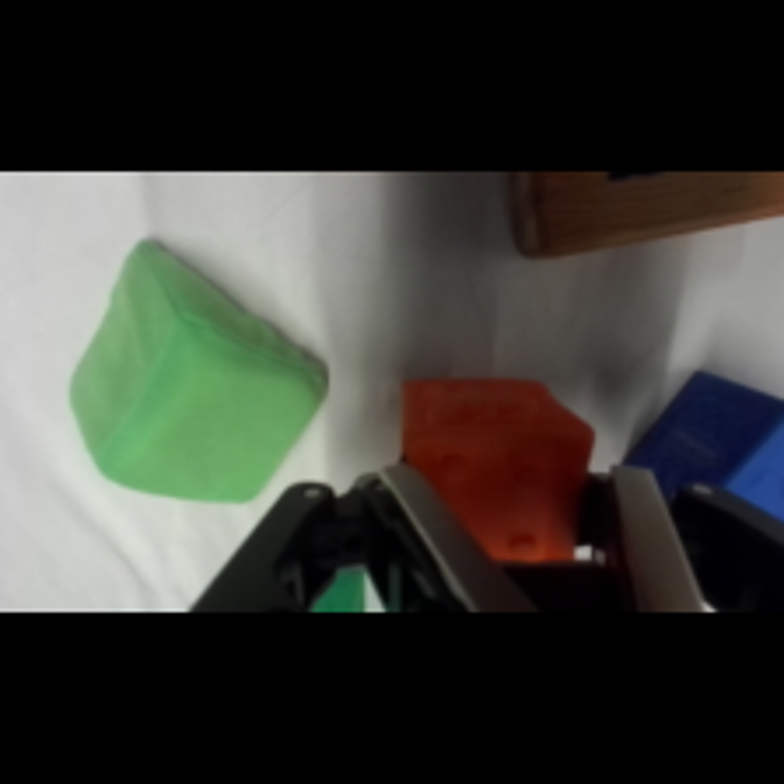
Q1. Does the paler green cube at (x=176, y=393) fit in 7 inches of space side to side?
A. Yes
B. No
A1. A. Yes

